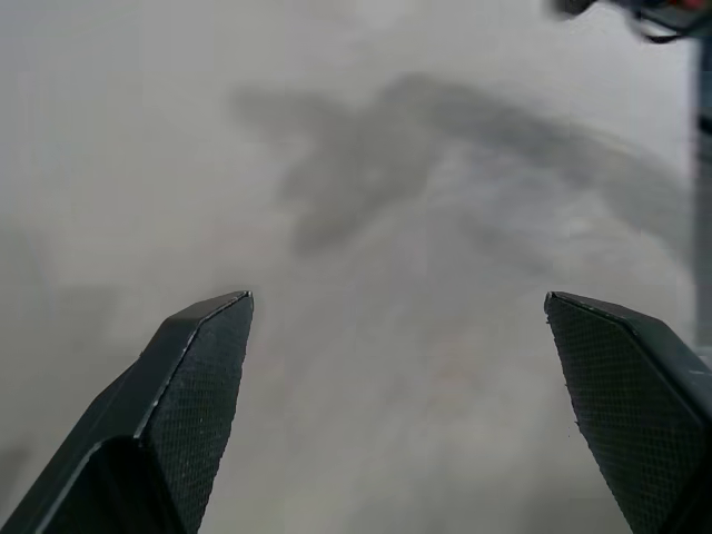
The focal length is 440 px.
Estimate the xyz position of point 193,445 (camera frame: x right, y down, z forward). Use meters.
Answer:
(-0.026, 0.028, 0.069)

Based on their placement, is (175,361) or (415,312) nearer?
(175,361)

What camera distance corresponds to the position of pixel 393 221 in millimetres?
264

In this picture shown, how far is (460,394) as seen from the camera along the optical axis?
210 millimetres

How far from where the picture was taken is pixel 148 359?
0.221ft

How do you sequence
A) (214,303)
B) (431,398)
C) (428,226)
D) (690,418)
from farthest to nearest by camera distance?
(428,226), (431,398), (214,303), (690,418)

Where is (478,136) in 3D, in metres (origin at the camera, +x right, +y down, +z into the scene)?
(0.092, -0.100, 0.328)

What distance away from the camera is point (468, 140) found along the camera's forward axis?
322mm

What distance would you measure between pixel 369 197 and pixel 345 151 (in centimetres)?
3.9

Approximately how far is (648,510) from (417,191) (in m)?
0.232

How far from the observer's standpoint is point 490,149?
1.059 ft

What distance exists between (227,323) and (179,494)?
0.033 m

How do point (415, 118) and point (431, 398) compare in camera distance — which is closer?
point (431, 398)

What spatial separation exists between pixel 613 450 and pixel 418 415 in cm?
13.1

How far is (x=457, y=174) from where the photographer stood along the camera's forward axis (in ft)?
0.984

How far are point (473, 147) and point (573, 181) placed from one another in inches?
3.21

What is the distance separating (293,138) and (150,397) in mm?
242

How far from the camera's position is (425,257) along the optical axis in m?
0.256

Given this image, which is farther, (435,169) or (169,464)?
(435,169)

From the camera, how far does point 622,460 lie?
7.3 cm

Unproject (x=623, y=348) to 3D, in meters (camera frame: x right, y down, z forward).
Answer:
(0.045, 0.013, 0.073)

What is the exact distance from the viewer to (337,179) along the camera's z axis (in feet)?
0.886

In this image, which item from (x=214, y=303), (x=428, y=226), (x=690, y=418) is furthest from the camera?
(x=428, y=226)
